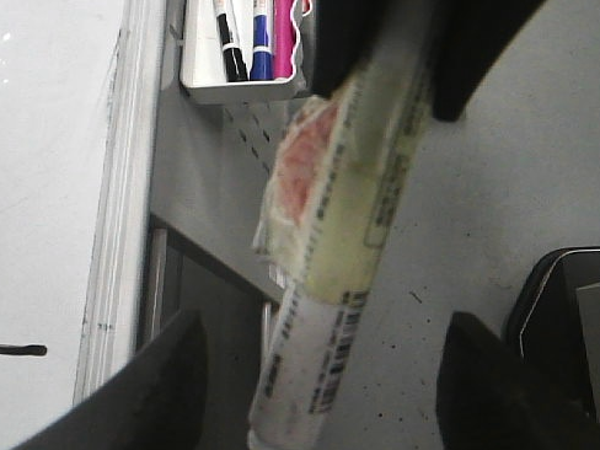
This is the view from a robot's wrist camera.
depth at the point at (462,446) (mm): 102
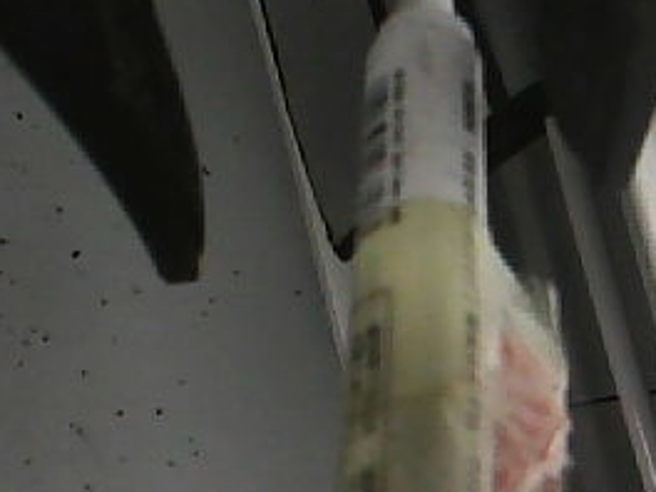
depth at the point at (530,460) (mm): 120
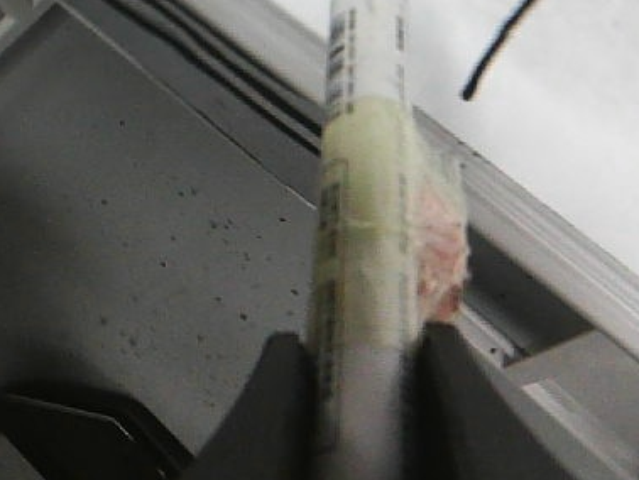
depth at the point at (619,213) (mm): 223
